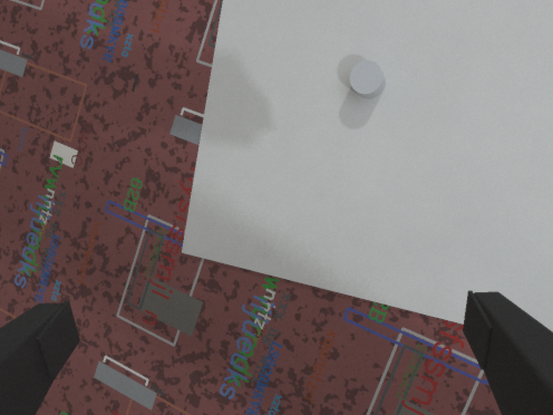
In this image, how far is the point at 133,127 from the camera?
300mm

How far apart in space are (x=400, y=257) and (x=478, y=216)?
0.141 feet

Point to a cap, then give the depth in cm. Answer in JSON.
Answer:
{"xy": [368, 79], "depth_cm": 23.6}

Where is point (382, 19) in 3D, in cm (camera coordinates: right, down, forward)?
(5.5, -9.6, 24.5)

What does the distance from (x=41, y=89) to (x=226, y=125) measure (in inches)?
5.37

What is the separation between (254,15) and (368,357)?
0.197 meters

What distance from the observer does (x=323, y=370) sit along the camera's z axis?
258 millimetres

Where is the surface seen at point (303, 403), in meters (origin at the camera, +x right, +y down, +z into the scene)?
(0.015, 0.109, 0.262)

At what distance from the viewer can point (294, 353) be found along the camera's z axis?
0.264m

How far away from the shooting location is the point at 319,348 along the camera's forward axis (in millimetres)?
259

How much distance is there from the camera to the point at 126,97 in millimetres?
302

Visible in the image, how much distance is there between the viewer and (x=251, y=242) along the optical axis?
27.1 centimetres

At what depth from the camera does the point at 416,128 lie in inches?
9.40

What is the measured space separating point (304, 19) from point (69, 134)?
6.58 inches

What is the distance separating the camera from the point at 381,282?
24.5 centimetres
